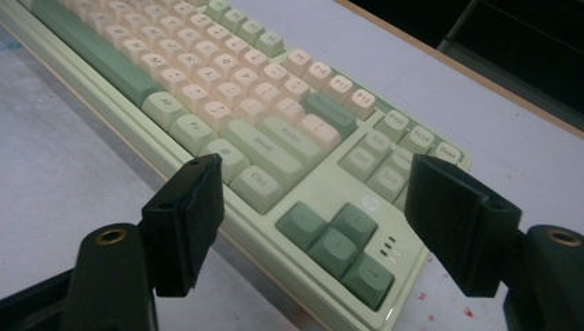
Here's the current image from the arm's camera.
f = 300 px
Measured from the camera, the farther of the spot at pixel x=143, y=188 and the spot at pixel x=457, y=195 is the spot at pixel x=143, y=188.
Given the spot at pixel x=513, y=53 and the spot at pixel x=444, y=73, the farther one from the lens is the spot at pixel x=513, y=53.
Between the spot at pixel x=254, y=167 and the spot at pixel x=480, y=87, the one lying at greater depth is the spot at pixel x=480, y=87.
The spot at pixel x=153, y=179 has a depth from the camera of 16 centimetres.
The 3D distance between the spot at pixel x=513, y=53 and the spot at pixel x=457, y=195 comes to 166 centimetres.
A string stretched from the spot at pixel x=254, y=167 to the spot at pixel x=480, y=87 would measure 35 centimetres.
